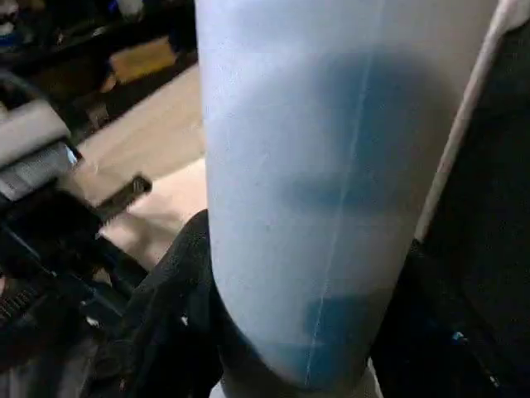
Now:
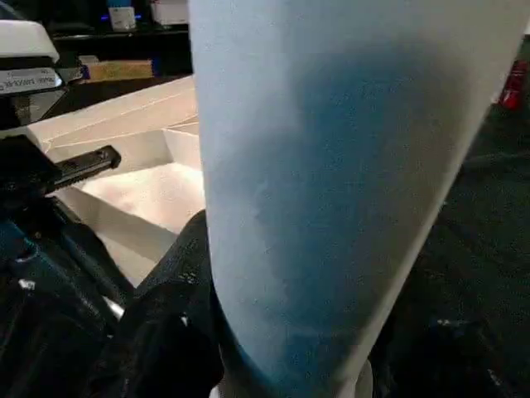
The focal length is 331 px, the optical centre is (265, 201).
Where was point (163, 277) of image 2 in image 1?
on the gripper
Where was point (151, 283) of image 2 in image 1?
on the gripper
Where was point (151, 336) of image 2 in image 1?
on the gripper
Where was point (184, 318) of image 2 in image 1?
on the gripper
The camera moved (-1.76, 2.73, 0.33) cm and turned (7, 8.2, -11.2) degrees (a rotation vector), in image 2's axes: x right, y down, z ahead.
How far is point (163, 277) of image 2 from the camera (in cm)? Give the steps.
Match in image 1: it moves with the camera, so can't triangulate
Estimated depth ≈ 6.6 cm
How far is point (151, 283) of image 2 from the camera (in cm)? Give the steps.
Match in image 1: it moves with the camera, so can't triangulate
Estimated depth ≈ 6.5 cm
